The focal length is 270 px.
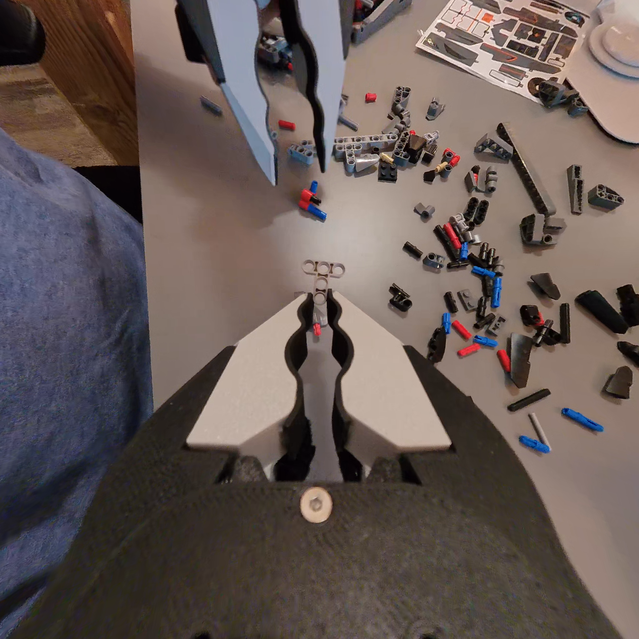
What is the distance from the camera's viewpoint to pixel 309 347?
0.626ft

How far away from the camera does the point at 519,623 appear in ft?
0.123

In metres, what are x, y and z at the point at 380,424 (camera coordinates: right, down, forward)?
(0.016, 0.027, 0.068)

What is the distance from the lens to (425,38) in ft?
0.935

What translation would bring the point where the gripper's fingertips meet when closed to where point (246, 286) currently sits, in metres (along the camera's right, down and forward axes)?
(-0.056, -0.010, 0.050)

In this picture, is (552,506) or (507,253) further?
(507,253)

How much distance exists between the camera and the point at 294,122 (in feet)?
0.822

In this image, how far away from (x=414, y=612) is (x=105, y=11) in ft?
2.928

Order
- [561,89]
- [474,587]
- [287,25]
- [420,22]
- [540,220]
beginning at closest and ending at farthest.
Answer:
[474,587] < [287,25] < [540,220] < [561,89] < [420,22]

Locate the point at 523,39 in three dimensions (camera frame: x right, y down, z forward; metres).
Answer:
(0.222, -0.305, 0.292)

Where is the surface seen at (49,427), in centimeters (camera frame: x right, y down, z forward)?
(-14.2, 5.7, 14.1)

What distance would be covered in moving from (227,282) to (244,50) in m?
0.136

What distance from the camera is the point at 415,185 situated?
235 mm

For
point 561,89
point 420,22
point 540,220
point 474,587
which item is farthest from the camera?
point 420,22

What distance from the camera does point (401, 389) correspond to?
0.255 feet

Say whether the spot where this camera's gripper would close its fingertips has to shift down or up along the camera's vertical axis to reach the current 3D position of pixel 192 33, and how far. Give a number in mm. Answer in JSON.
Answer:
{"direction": "up", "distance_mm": 148}

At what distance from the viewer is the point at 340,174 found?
0.236 m

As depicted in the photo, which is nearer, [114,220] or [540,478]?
[540,478]

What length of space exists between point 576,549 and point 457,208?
24.5cm

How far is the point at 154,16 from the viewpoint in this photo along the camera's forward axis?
28.6cm

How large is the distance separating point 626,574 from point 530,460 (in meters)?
0.075

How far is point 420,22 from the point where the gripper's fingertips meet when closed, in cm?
36.6

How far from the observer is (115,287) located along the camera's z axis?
19.1 centimetres

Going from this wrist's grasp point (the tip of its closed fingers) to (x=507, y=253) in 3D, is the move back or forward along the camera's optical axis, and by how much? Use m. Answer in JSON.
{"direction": "forward", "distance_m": 0.066}

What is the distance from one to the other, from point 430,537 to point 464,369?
0.167 metres

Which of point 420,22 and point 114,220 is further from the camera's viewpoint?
point 420,22

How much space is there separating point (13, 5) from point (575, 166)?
0.555 metres
